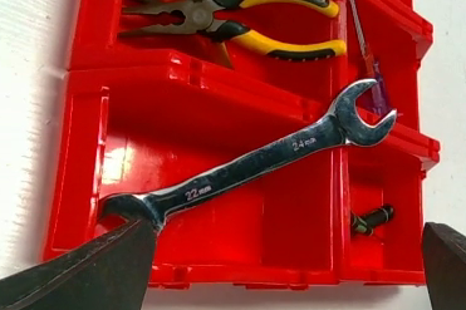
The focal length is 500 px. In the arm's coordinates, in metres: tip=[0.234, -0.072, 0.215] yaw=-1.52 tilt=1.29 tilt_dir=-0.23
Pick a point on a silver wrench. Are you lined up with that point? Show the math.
Silver wrench: at (342, 128)
Where the gripper would land if it went straight down: (55, 276)
Gap right in the picture ≈ 0.144 m
Gap up in the picture ≈ 0.106 m
Picture right, in the arm's axes = (cos(yaw), sin(yaw)) = (cos(-1.52), sin(-1.52)) = (0.051, -0.999)
Picture up, in the arm's axes = (-sin(yaw), cos(yaw)) = (0.999, 0.051)
Move = gap right · picture right + gap up · picture up = 0.144 · (0.051, -0.999) + 0.106 · (0.999, 0.051) = (0.113, -0.138) m
Target = tip + move = (0.234, -0.072) + (0.113, -0.138) = (0.347, -0.210) m
Length of the move = √(0.113² + (-0.138)²) = 0.178 m
Lined up (within 0.02 m)? 0.178 ≥ 0.02, so no
